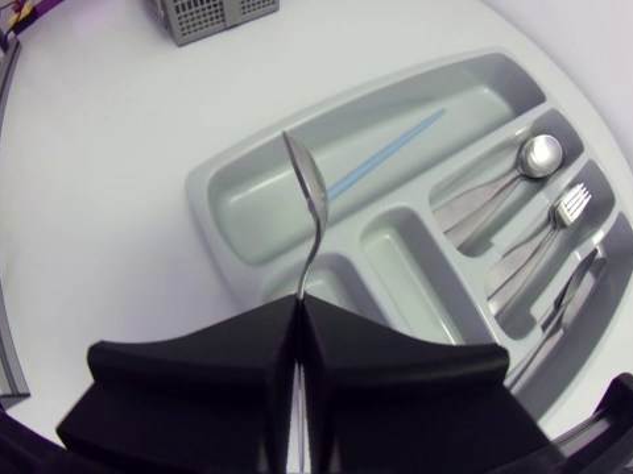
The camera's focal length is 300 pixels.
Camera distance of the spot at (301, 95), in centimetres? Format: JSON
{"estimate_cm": 25.8}
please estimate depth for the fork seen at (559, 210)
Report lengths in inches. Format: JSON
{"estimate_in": 8.9}
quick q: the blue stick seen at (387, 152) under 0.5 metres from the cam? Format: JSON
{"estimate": true}
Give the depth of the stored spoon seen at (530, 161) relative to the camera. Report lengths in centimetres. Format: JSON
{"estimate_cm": 23.9}
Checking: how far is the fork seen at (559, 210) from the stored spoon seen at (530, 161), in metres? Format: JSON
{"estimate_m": 0.058}
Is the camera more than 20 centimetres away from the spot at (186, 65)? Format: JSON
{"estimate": true}
